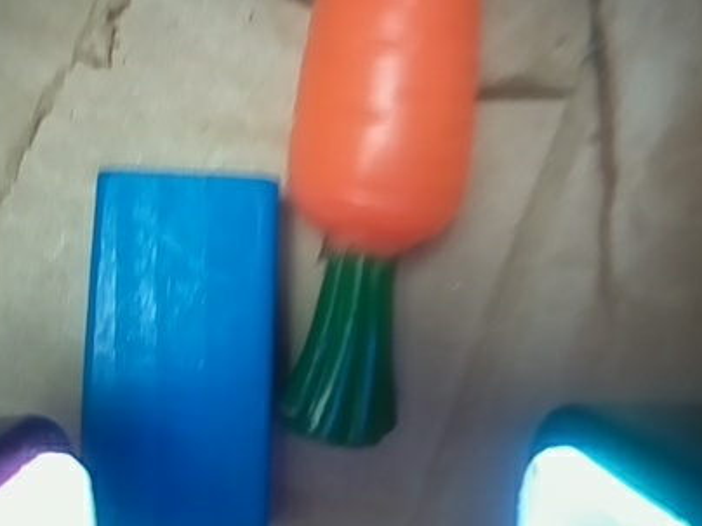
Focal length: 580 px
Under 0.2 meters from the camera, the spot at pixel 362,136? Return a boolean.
true
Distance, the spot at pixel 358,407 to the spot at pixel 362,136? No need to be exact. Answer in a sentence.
As the crow flies, the spot at pixel 358,407 to the spot at pixel 362,136 is 0.04 meters.
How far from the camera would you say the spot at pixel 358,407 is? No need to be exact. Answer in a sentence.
Along the camera's viewing axis, the spot at pixel 358,407 is 0.10 meters out.
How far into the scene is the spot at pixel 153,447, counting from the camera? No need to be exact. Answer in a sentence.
The distance between the lens and the spot at pixel 153,447 is 0.09 meters.
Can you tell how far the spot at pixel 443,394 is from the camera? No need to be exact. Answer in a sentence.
In camera coordinates, the spot at pixel 443,394 has a depth of 0.11 meters.
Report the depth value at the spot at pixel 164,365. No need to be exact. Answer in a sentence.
In camera coordinates, the spot at pixel 164,365 has a depth of 0.09 meters.
